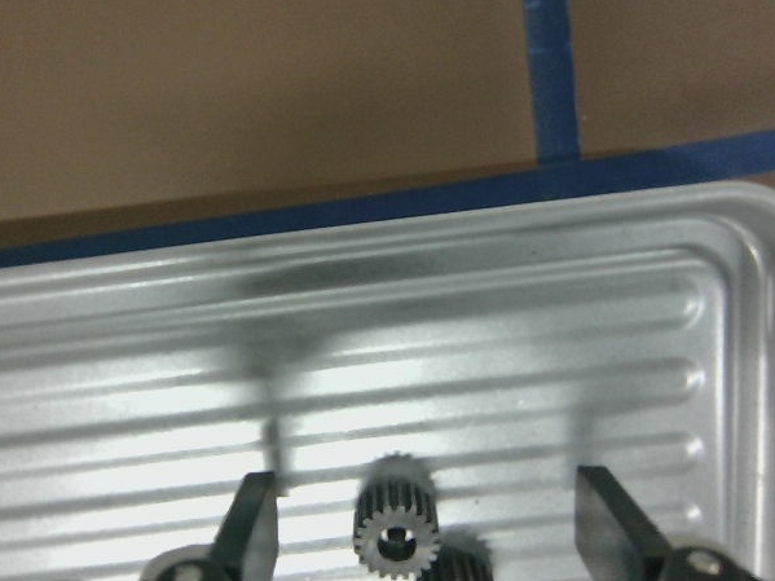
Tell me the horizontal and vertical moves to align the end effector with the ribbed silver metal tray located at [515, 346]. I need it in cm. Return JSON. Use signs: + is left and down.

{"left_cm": -2.1, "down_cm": -4.2}

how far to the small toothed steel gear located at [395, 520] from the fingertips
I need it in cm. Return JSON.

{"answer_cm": 1.8}

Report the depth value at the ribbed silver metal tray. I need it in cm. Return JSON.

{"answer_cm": 14.6}

